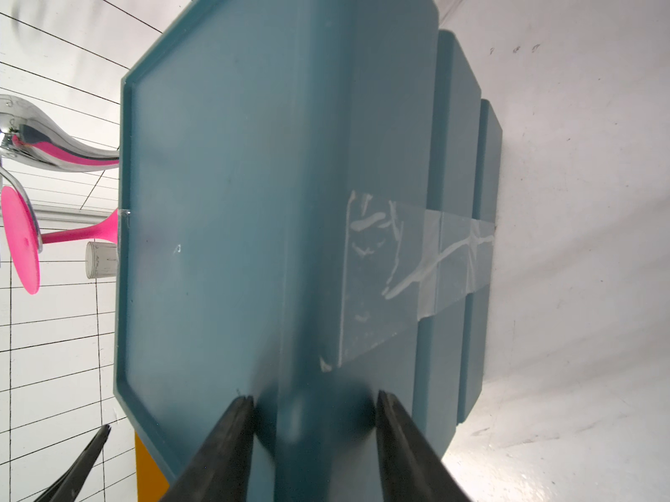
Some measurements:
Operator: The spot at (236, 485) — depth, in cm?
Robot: 7.6 cm, roughly.
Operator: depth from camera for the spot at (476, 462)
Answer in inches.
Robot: I'd say 10.0 in.
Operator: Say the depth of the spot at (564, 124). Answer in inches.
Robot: I'd estimate 8.7 in.
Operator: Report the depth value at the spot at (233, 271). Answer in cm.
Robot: Maybe 10.7 cm.
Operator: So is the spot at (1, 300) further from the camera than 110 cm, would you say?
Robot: no
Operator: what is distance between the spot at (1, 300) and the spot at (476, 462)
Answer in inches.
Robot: My estimate is 39.8 in.
